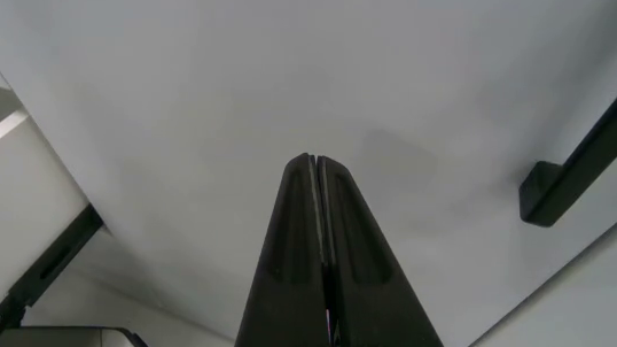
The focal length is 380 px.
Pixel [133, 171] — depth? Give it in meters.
~0.284m.
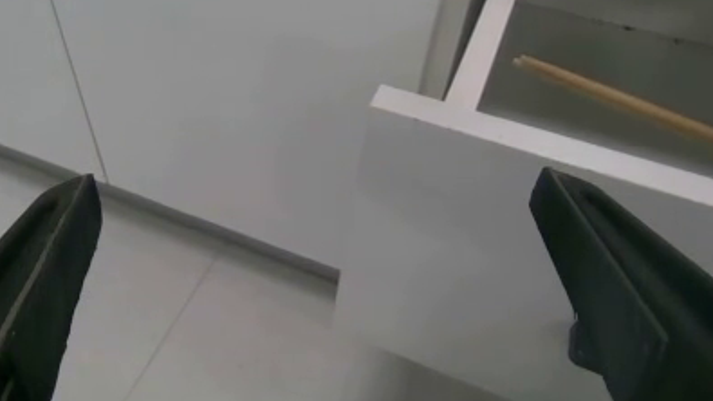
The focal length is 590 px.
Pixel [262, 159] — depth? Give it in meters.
~0.574m.
